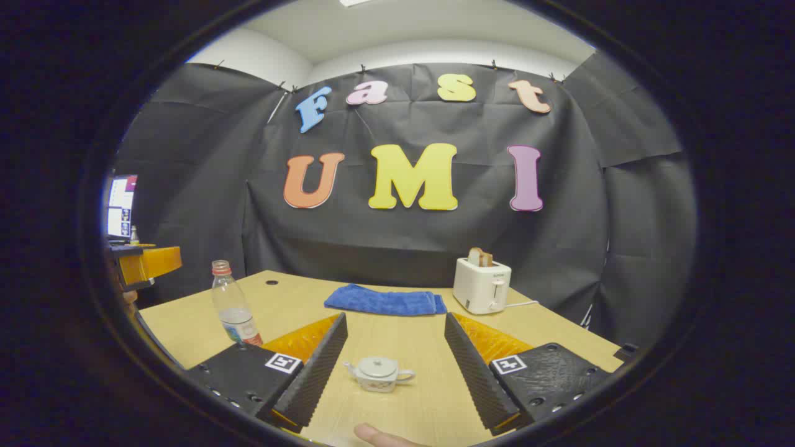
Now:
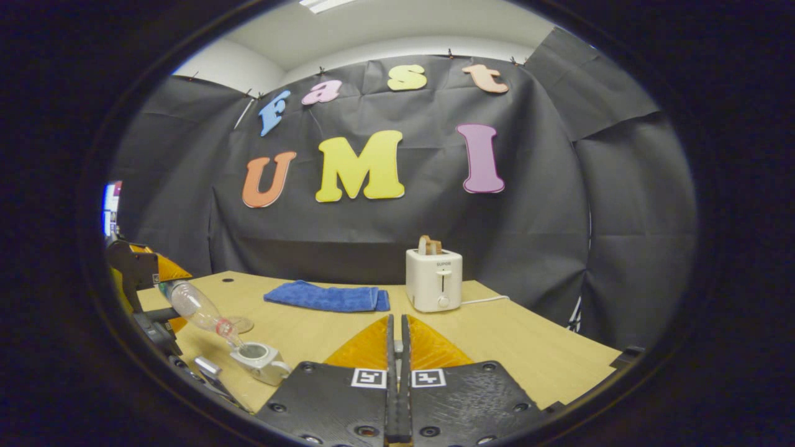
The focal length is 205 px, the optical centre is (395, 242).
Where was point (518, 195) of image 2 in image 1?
[551, 214]
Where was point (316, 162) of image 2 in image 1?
[367, 168]
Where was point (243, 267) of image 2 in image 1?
[281, 266]
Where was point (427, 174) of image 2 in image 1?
[478, 190]
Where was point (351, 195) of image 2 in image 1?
[406, 204]
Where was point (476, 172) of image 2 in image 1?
[521, 192]
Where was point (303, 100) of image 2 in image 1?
[347, 100]
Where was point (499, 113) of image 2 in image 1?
[542, 134]
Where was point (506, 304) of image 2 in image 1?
[537, 308]
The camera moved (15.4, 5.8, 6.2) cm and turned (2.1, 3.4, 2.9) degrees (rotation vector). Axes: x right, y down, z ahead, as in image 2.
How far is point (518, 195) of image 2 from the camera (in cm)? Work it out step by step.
Match in image 1: (551, 214)
Lens distortion: too large to triangulate
Estimated depth: about 63.6 cm
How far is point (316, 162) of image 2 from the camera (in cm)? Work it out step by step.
Match in image 1: (367, 168)
Lens distortion: too large to triangulate
Estimated depth: about 77.1 cm
